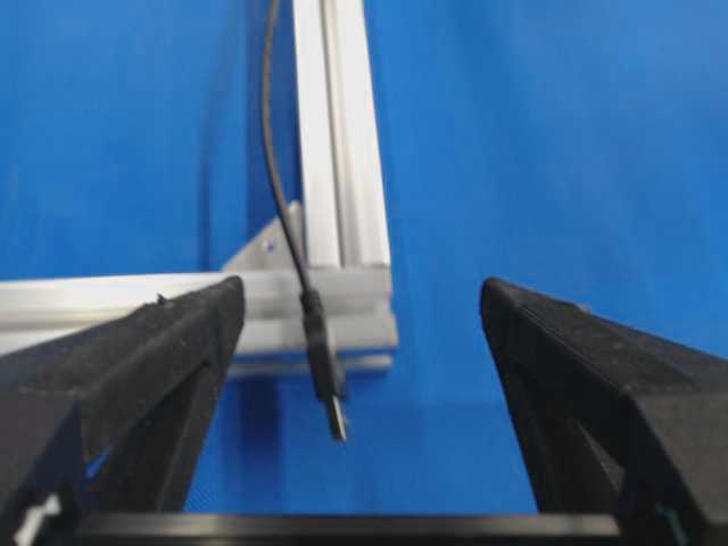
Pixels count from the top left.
Operator: Tell me the distance between the camera and the point at 405,135.
A. 32.4 cm
B. 65.7 cm
C. 133.0 cm
Robot: A. 32.4 cm
Operator: If you measured straight from the point at 27,134 to the point at 677,413 with a ruler, what would you get?
A. 62.5 cm
B. 29.8 cm
Robot: B. 29.8 cm
Operator: Can you tell how far the point at 501,448 is from the camera?
A. 17.7 cm
B. 26.0 cm
Robot: B. 26.0 cm
